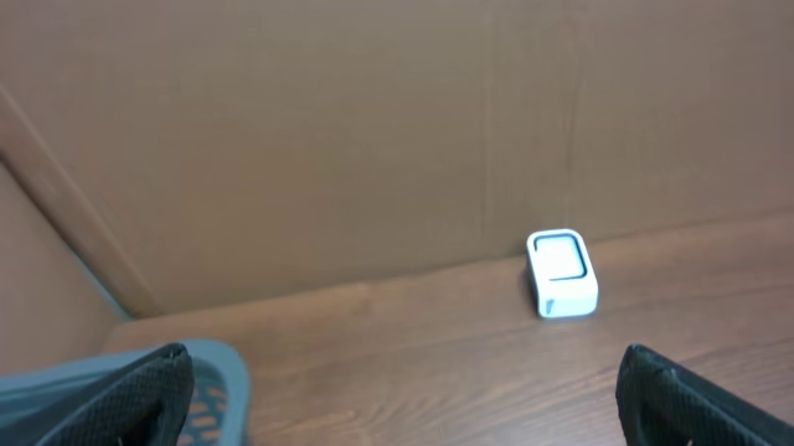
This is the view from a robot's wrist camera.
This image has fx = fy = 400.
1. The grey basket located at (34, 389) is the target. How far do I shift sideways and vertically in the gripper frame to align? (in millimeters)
307 millimeters to the left; 201 millimeters down
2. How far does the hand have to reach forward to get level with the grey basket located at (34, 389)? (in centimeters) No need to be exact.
17 centimeters
